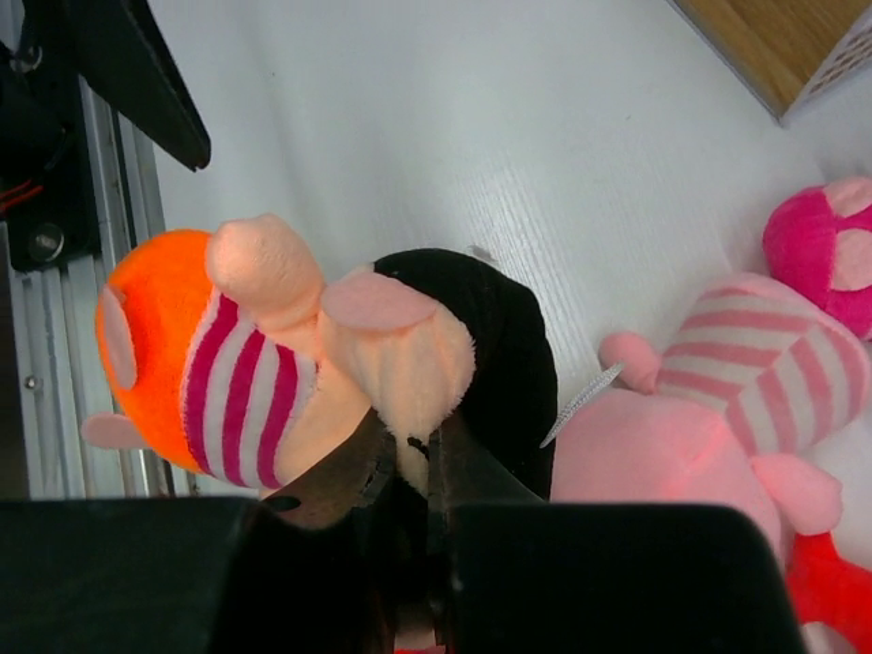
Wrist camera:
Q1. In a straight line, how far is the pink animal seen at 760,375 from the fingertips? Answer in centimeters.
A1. Around 18.0 cm.

